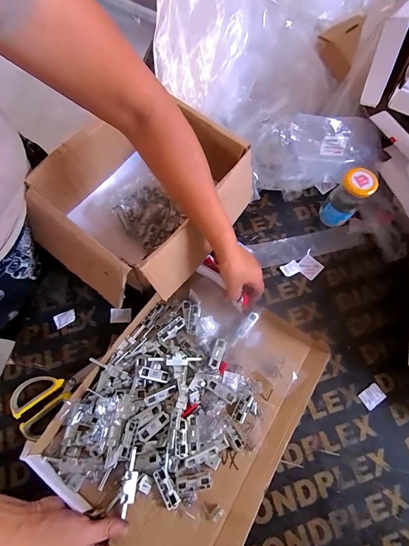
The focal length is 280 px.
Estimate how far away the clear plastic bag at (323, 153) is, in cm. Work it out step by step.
Edge pixels: (252, 152), (379, 152)
True span: about 26.7 cm
Span in the image = 379 - 252 = 127 px
Depth = focal length * true span / span in the image = 280 * 26.7 / 127 = 58.9 cm
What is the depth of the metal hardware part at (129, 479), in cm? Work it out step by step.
Edge pixels: (135, 447), (123, 520)
True span: about 10.8 cm
Span in the image = sqrt((135 - 123)^2 + (520 - 447)^2) = 74 px
Depth = focal length * true span / span in the image = 280 * 10.8 / 74 = 40.9 cm
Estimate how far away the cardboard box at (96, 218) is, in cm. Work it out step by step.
Edge pixels: (200, 113), (71, 272)
True span: about 36.7 cm
Span in the image = sqrt((200 - 71)^2 + (272 - 113)^2) = 205 px
Depth = focal length * true span / span in the image = 280 * 36.7 / 205 = 50.1 cm
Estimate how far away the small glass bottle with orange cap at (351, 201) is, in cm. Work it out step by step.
Edge pixels: (371, 171), (322, 223)
True span: about 14.4 cm
Span in the image = sqrt((371 - 322)^2 + (223 - 171)^2) = 71 px
Depth = focal length * true span / span in the image = 280 * 14.4 / 71 = 56.8 cm
